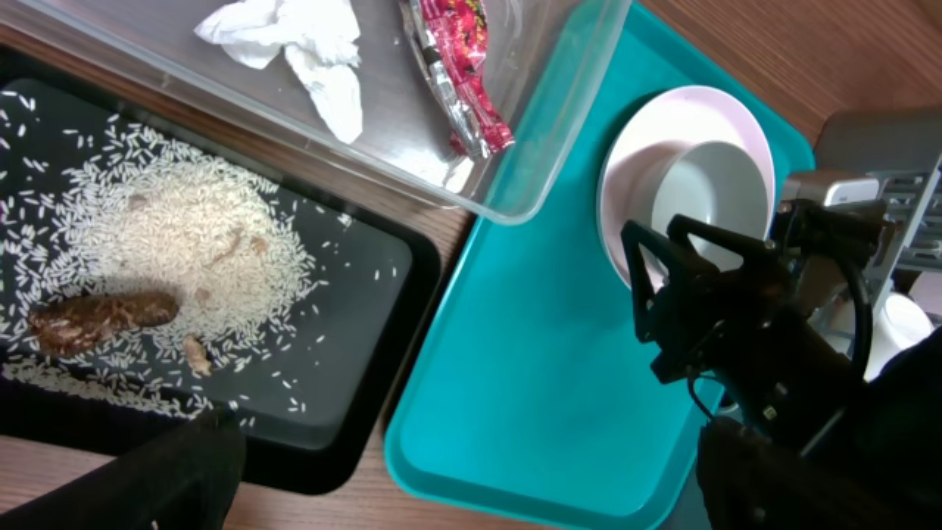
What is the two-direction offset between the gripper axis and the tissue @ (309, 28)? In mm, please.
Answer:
88mm left; 75mm up
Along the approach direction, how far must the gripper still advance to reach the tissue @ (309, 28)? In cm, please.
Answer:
approximately 21.4cm
